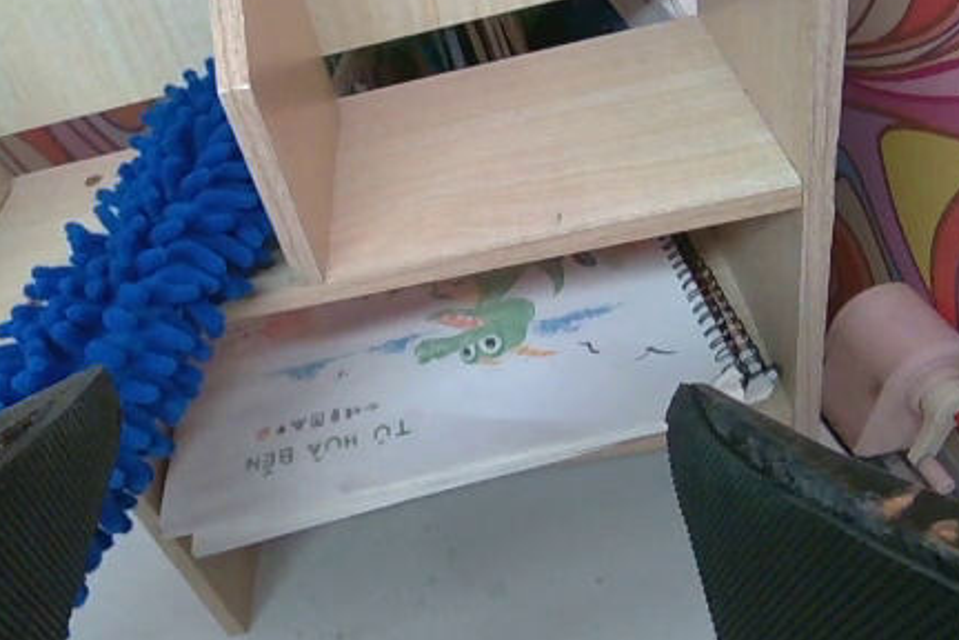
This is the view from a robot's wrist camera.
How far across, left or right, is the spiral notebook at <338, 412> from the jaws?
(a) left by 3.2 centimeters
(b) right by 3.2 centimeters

a

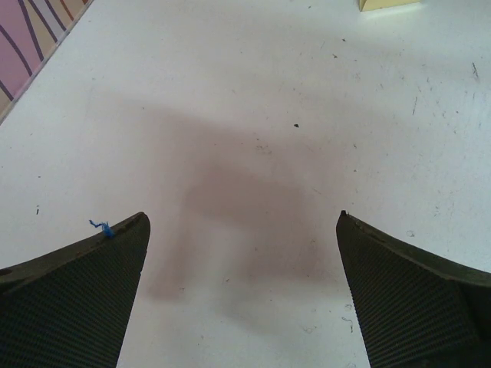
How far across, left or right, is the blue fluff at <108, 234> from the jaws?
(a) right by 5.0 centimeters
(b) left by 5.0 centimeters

b

